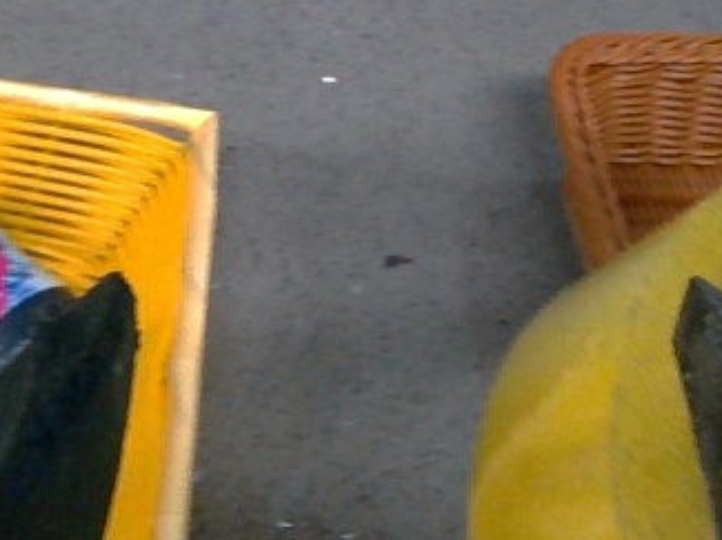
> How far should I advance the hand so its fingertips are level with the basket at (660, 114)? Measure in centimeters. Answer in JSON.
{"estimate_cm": 29.3}
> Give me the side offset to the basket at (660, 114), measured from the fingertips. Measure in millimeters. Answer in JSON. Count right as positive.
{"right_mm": 154}
